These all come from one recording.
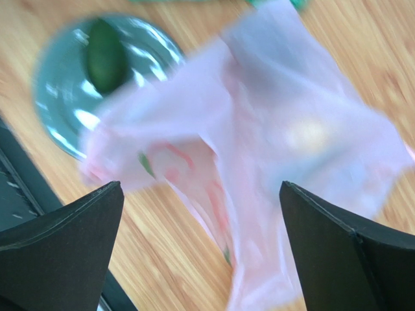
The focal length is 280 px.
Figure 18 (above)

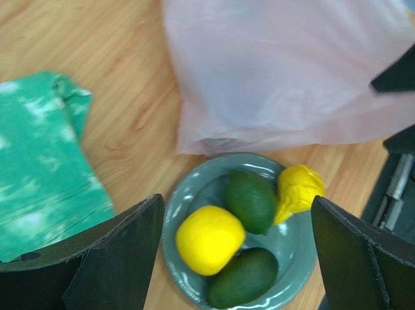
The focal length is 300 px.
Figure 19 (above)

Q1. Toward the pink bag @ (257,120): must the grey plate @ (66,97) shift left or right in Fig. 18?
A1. Right.

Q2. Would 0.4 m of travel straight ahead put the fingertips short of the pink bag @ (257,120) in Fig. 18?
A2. No.

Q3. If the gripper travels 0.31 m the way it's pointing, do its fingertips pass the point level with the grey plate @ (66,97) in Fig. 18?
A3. Yes.

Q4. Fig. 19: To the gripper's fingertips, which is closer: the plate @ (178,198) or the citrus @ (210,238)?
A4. The citrus.

